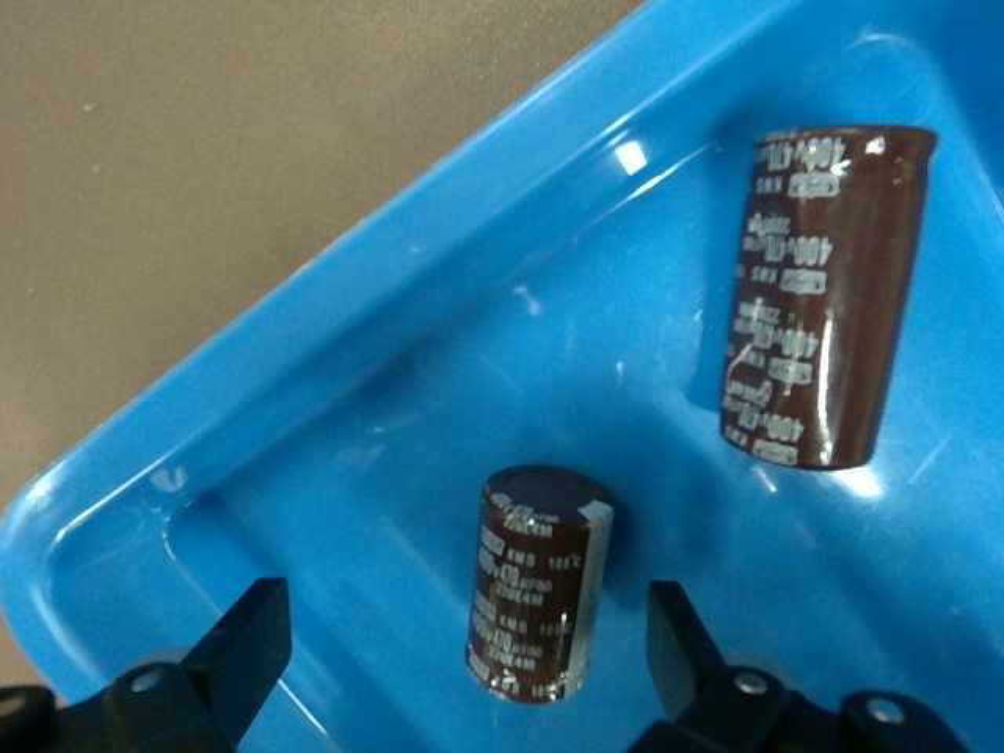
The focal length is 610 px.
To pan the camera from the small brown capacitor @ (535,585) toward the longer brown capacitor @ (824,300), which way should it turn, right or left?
right

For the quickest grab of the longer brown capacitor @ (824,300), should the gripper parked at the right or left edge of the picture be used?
right

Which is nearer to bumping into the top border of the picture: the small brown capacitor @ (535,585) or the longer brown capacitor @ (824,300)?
the longer brown capacitor

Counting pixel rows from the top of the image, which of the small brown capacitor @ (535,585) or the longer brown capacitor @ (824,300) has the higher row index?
the small brown capacitor

